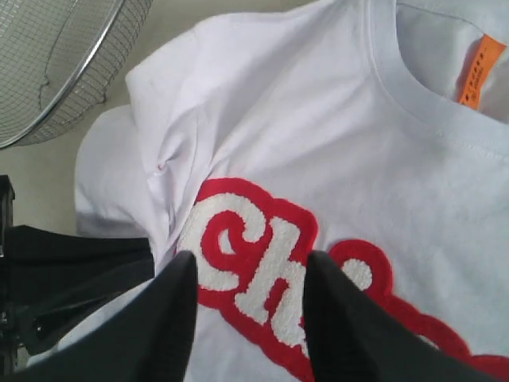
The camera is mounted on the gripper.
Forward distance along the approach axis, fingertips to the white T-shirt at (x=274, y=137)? Moving straight along its axis, the tool tip reaches the level of the white T-shirt at (x=274, y=137) after 15.7 centimetres.
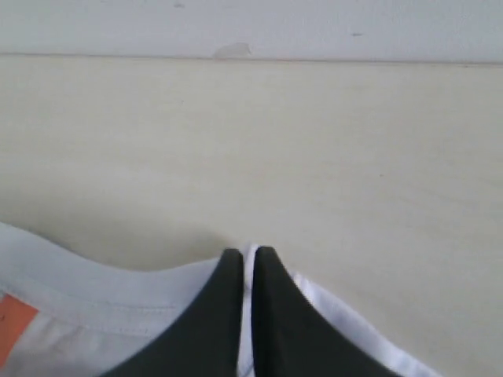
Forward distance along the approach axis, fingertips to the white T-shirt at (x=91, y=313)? Moving straight along its axis, the tool tip reaches the level of the white T-shirt at (x=91, y=313) after 2.5 centimetres.
